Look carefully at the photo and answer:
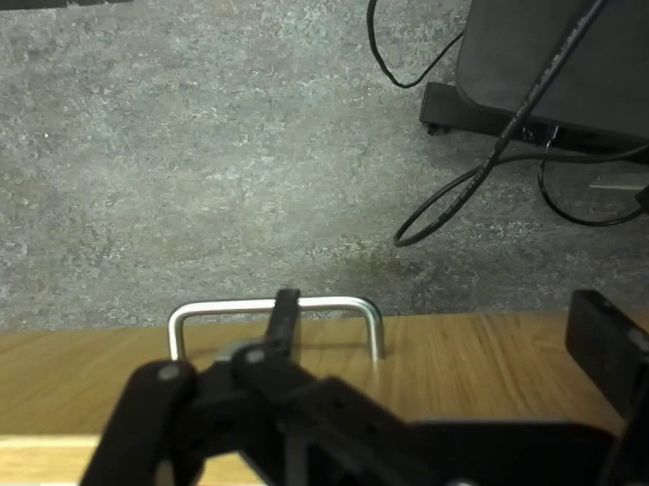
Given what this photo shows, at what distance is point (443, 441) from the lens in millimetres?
86

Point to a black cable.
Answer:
(513, 124)

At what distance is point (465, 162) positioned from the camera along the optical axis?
0.94m

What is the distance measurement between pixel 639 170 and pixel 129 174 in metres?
1.00

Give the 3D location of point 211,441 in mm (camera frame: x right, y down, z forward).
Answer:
(-26, 46, 115)

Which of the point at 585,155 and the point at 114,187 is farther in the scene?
the point at 114,187

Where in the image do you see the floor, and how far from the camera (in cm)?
(172, 168), 103.9 cm

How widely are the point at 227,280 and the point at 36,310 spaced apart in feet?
1.50

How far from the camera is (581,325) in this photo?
14.9 centimetres

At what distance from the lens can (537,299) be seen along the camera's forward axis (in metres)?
0.96

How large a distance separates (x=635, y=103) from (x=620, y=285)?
0.84 metres

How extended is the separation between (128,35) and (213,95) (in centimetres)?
21.3

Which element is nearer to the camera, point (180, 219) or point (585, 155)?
point (585, 155)

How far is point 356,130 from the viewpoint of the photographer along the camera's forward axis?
968mm

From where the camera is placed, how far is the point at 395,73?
3.090ft

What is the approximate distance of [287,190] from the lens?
1007mm

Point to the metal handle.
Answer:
[334, 302]

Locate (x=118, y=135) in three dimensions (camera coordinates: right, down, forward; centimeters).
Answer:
(-43.0, -22.6, 104.7)

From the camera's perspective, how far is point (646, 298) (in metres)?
0.92

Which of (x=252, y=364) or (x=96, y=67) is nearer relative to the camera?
(x=252, y=364)
